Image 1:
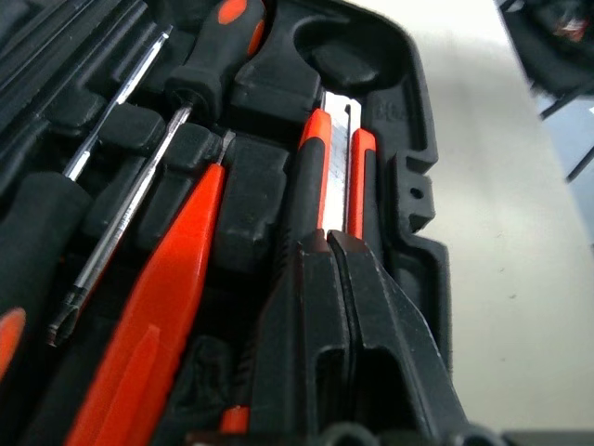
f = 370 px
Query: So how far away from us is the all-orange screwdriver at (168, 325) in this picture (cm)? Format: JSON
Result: {"estimate_cm": 8.9}
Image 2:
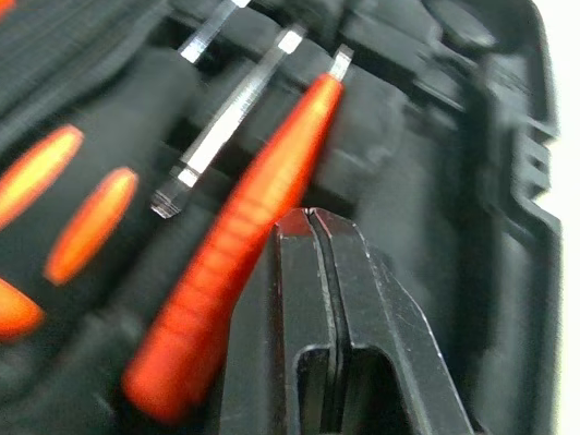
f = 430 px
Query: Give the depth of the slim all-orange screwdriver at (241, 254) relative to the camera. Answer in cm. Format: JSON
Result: {"estimate_cm": 9.8}
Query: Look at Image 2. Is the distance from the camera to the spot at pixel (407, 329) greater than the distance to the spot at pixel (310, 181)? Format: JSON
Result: {"estimate": false}
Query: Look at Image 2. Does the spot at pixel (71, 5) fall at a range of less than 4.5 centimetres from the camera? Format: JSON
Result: {"estimate": false}
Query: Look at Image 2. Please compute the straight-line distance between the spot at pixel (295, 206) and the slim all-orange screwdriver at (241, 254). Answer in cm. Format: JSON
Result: {"estimate_cm": 2.5}
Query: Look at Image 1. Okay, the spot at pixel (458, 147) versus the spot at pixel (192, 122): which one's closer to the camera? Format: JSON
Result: {"estimate": "spot at pixel (192, 122)"}
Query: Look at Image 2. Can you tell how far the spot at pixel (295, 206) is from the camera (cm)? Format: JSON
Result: {"estimate_cm": 11.6}
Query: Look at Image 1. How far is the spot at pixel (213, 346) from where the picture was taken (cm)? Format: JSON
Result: {"estimate_cm": 8.7}
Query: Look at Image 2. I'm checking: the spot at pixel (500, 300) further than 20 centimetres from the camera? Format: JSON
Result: {"estimate": false}
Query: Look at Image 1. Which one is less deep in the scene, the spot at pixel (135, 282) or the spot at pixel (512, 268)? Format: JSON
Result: {"estimate": "spot at pixel (135, 282)"}
